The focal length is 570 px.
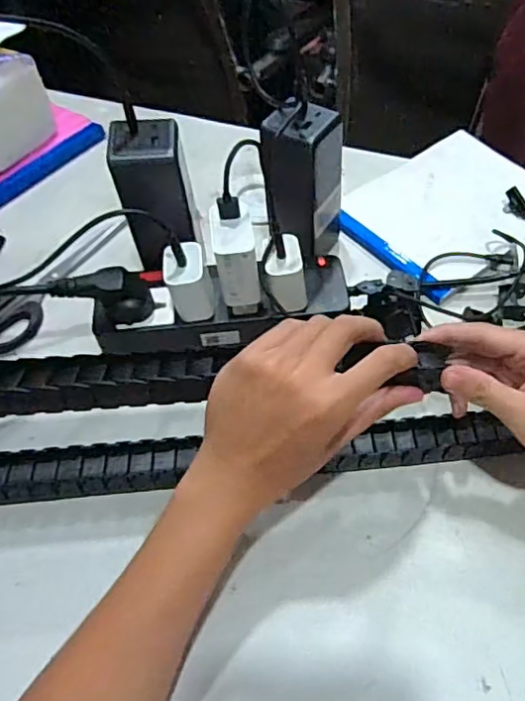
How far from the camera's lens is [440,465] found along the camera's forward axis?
40.4 centimetres

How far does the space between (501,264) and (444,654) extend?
353 millimetres

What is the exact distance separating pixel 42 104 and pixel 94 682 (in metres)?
0.570

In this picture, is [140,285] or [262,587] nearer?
[262,587]

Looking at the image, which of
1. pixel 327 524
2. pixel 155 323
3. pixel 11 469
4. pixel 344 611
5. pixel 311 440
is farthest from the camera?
pixel 155 323

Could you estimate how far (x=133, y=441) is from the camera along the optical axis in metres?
0.426

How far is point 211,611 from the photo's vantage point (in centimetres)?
36.0

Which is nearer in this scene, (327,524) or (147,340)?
(327,524)

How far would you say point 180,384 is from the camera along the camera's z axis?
0.349 m

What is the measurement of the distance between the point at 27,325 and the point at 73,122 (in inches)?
11.66

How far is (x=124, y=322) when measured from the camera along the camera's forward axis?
468mm

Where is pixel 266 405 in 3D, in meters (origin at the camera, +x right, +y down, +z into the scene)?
(0.004, 0.029, 0.306)

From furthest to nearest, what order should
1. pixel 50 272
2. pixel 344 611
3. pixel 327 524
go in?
pixel 50 272
pixel 327 524
pixel 344 611

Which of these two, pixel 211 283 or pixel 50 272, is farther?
pixel 50 272

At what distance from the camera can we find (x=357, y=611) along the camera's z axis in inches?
13.72

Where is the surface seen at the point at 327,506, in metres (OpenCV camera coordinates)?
(0.047, 0.109, 0.393)

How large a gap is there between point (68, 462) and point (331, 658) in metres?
0.220

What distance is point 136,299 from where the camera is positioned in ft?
1.533

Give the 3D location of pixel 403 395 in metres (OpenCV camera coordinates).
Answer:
(0.085, 0.027, 0.330)

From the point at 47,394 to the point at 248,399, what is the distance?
0.403ft

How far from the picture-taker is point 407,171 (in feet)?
2.026

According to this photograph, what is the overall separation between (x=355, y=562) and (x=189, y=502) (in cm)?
12.5

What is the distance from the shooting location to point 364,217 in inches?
23.01
